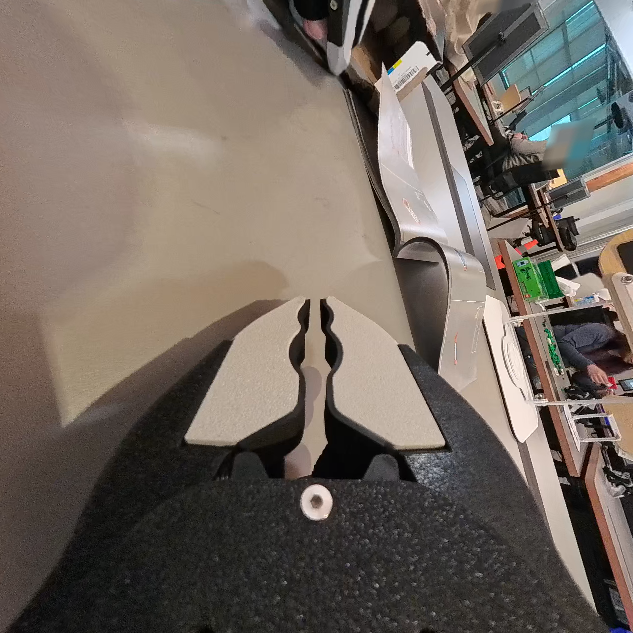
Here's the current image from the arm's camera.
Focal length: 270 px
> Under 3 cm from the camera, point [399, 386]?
No
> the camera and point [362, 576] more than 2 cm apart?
Yes
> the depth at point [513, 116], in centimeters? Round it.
Roughly 419 cm.
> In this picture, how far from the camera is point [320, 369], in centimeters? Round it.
About 17 cm from the camera.
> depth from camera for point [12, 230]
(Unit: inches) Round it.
The depth is 4 in.
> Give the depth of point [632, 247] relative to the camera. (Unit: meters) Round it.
Roughly 0.39 m.
